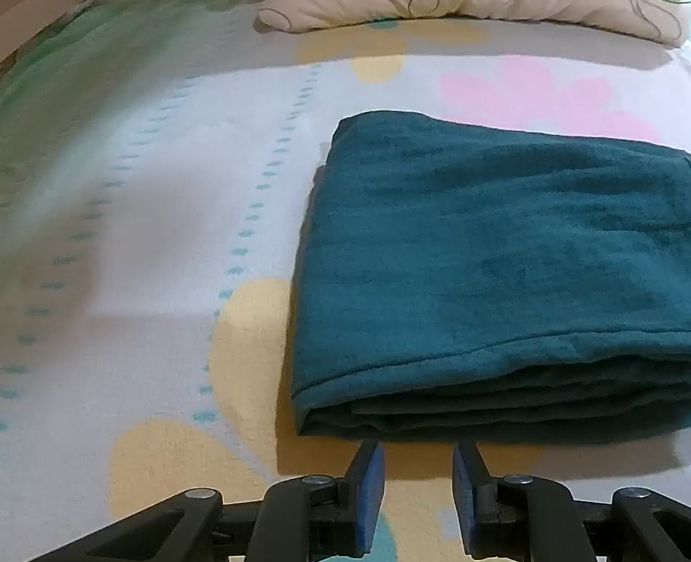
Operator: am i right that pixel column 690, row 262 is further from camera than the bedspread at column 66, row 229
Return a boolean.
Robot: false
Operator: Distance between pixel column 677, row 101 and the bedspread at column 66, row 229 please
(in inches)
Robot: 23.1 inches
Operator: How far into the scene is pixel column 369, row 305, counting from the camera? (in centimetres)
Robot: 27.2 centimetres
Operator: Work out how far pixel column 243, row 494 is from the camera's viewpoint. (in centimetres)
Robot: 23.3 centimetres
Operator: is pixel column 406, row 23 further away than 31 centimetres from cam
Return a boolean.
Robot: true
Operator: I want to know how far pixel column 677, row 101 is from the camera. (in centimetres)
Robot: 45.5 centimetres
